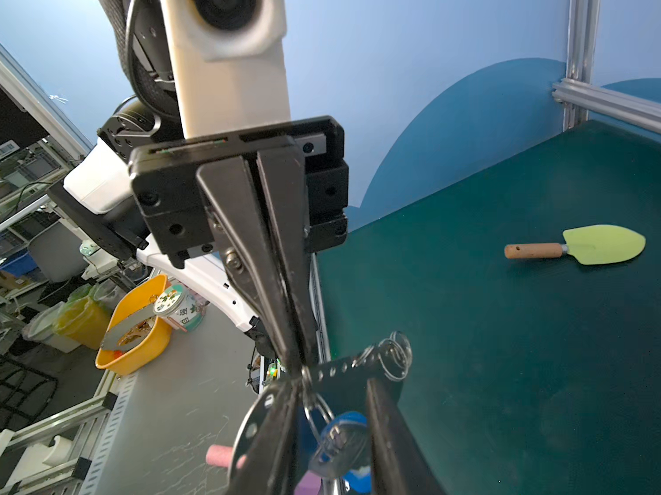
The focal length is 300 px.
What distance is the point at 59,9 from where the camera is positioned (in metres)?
0.464

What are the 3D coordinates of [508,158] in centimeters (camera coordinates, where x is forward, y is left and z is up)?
(70.1, -42.8, 20.2)

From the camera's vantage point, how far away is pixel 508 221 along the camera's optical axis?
58.5cm

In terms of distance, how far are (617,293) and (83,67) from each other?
0.934 metres

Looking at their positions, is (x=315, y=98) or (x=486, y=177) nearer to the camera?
(x=315, y=98)

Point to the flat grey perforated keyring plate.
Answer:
(344, 363)

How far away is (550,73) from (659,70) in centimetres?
18.1

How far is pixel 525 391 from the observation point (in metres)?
0.402

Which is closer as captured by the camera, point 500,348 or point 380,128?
point 500,348

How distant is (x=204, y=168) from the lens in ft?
0.385

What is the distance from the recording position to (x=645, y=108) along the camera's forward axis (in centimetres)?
51.5

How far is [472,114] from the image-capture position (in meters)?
0.667

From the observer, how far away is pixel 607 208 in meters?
0.516

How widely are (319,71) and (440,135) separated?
31.2 centimetres

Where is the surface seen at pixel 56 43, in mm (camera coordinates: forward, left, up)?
(491, 476, 332)

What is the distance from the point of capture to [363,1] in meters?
0.518

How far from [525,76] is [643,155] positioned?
0.876ft

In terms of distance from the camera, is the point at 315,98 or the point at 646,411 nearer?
the point at 646,411
